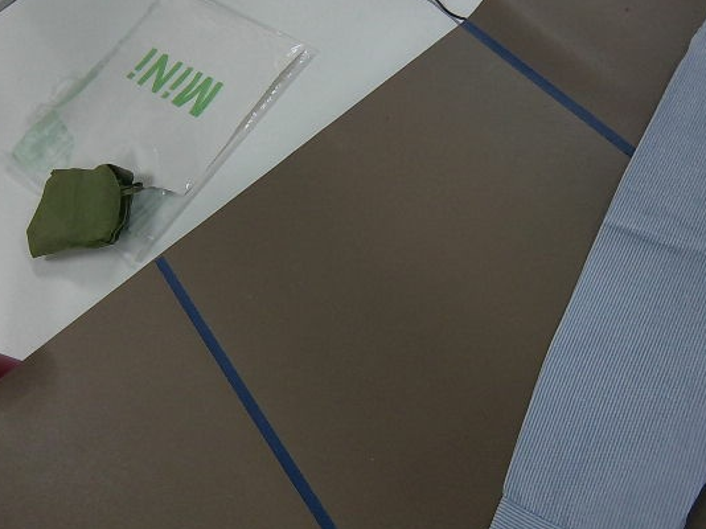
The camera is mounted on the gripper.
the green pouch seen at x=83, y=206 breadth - 0.121 m.
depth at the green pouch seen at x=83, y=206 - 0.732 m.
